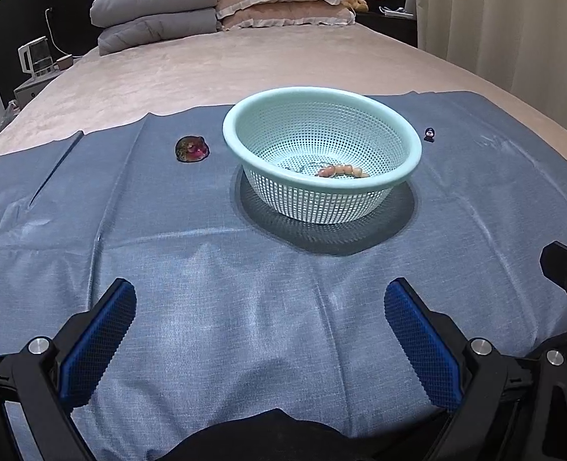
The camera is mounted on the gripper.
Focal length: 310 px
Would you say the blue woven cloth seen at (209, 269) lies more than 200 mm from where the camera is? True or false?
True
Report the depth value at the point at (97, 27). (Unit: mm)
Around 1123 mm
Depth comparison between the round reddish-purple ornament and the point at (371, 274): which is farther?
The round reddish-purple ornament
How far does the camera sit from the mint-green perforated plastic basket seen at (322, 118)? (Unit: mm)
Around 368 mm
